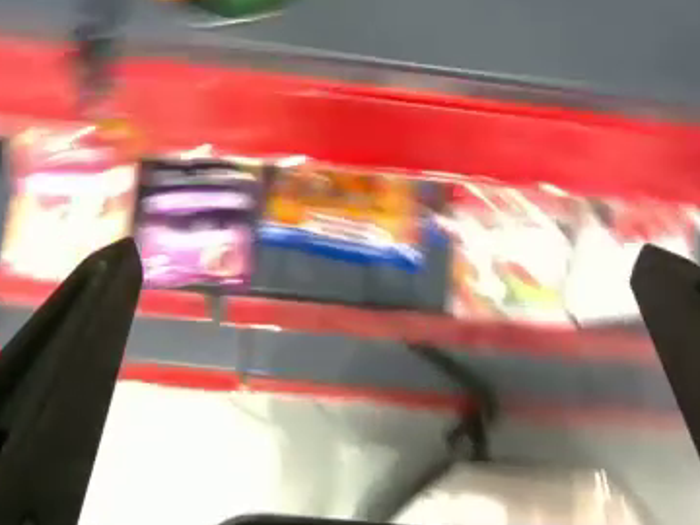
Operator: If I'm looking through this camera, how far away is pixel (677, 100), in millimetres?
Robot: ~258 millimetres
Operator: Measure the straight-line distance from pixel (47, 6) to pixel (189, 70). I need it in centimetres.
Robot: ~6.1 centimetres
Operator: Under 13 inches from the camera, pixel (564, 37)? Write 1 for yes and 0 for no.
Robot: 1
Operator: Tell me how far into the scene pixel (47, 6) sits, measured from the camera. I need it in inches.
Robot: ~9.7 inches
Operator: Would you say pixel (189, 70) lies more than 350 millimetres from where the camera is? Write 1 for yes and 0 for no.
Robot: 0
